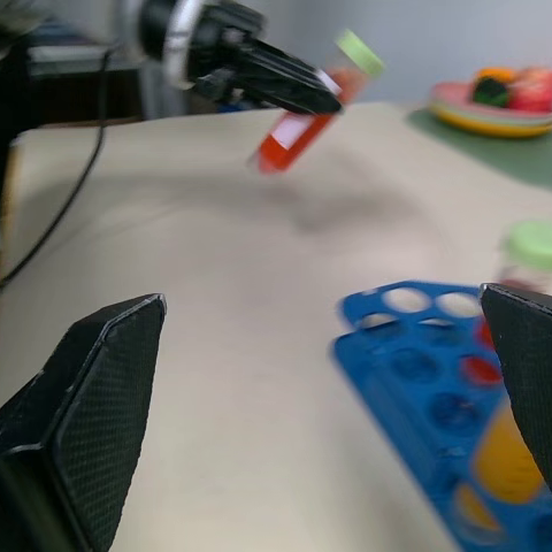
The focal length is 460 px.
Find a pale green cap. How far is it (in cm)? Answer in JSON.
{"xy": [351, 45], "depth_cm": 32.0}
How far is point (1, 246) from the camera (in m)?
0.405
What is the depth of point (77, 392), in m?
0.062
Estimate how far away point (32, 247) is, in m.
0.394
